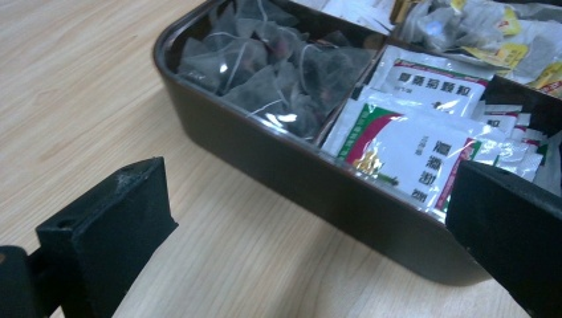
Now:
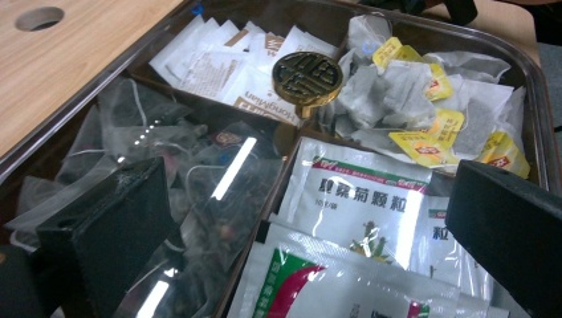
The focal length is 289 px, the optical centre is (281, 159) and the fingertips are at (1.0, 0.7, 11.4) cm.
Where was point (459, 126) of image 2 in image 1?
[521, 55]
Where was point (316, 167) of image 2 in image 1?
[397, 65]
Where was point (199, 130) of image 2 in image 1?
[303, 36]
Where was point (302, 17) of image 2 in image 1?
out of view
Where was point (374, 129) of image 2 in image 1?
[446, 50]
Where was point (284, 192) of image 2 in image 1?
[368, 82]
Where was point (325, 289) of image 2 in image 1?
[403, 127]
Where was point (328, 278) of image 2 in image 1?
[405, 121]
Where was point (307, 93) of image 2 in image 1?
out of view
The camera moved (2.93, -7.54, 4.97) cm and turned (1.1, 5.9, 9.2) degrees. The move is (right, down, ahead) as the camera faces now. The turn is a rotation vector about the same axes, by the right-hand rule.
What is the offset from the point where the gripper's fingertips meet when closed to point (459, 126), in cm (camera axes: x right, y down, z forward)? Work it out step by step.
Match in image 1: (521, 55)
Lens distortion: small
With the camera's turn undone = (521, 55) rotated by (-1.1, -5.9, -9.2) degrees = (456, 37)
Parallax in y = 37 - 126 = -89 px
Pixels from centre = 37 - 159 = -122 px
Depth = (focal length * move down - pixels from centre * move ahead) / parallax = (289 * (-7.54) - (-122) * 4.97) / (-89) = (-2179.06 - (-606.34)) / (-89) = -1572.72 / (-89) = 17.7 cm
Right of the camera: about 11.1 cm
Down from the camera: about -2.0 cm
From the fingertips = (right, down, depth) - fingertips = (11.1, -2.0, 17.7) - (1.0, 0.7, 11.4) = (10.1, -2.7, 6.3) cm
Would closing now pinch that exact spot? no
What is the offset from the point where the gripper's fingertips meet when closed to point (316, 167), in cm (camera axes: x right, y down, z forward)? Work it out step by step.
Match in image 1: (397, 65)
Lens distortion: small
With the camera's turn undone = (397, 65) rotated by (-1.1, -5.9, -9.2) degrees = (348, 60)
Parallax in y = 60 - 167 = -107 px
Pixels from centre = 60 - 159 = -99 px
Depth = (focal length * move down - pixels from centre * move ahead) / parallax = (289 * (-7.54) - (-99) * 4.97) / (-107) = (-2179.06 - (-492.03)) / (-107) = -1687.03 / (-107) = 15.8 cm
Right of the camera = (x - centre x) * depth / focal length = (316 - 281) * 15.8 / 289 = 1.9 cm
Down from the camera = (y - centre y) * depth / focal length = (167 - 159) * 15.8 / 289 = 0.4 cm
From the fingertips = (right, down, depth) - fingertips = (1.9, 0.4, 15.8) - (1.0, 0.7, 11.4) = (0.9, -0.3, 4.4) cm
Would closing now pinch that exact spot? no
